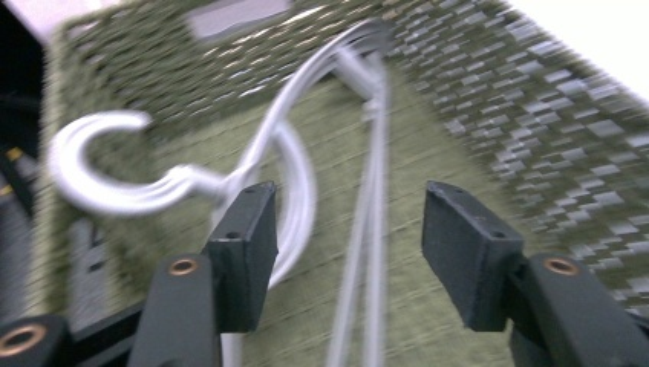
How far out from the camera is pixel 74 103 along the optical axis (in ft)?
0.643

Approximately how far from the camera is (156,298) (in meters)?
0.060

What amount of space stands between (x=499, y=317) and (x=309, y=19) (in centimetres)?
27.5

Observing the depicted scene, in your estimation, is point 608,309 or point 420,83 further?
point 420,83

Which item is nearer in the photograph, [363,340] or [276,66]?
[363,340]

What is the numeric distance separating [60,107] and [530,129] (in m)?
0.268

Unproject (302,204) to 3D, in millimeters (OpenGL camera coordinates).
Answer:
(-13, -14, -215)

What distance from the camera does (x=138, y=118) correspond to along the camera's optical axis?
19.3cm

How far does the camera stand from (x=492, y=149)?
0.774ft

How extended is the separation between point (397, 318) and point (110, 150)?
8.45 inches

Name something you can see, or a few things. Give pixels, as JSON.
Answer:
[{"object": "hangers", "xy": [299, 187]}]

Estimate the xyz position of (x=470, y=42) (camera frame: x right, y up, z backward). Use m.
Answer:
(0.096, 0.092, -0.215)

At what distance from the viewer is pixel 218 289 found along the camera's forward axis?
0.237 ft

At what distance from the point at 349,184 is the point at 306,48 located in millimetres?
137

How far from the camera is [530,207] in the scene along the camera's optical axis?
0.222 meters

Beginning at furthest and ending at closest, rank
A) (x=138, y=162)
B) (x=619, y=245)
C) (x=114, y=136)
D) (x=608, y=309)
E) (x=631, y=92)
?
(x=138, y=162), (x=114, y=136), (x=619, y=245), (x=631, y=92), (x=608, y=309)

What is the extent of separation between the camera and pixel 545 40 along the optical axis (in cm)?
16.5

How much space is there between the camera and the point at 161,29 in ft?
0.799
